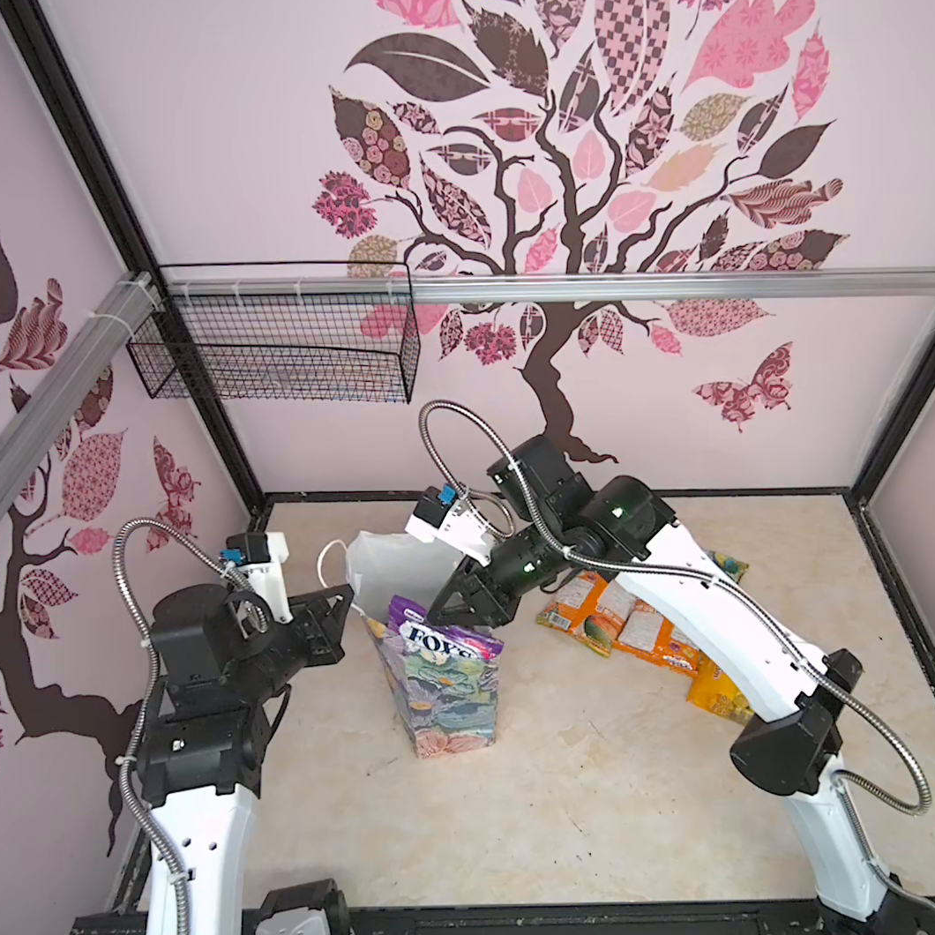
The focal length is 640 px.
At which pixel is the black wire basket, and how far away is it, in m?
(364, 348), 0.816 m
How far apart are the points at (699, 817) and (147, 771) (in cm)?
66.0
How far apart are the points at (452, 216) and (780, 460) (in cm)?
74.7
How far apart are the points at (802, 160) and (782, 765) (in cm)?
76.4
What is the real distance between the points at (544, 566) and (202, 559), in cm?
31.0
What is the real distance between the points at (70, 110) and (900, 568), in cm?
139.9
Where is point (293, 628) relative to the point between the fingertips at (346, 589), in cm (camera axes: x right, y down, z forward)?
-2.1, 3.2, -10.1
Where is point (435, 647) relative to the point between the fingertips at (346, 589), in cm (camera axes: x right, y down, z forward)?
10.0, 6.3, -0.5
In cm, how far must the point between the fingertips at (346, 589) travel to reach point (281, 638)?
12.5
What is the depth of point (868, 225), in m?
0.91
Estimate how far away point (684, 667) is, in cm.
97.6
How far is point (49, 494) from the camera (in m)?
0.74
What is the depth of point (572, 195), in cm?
86.5
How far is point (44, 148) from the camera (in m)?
0.74
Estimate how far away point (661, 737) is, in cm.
93.3
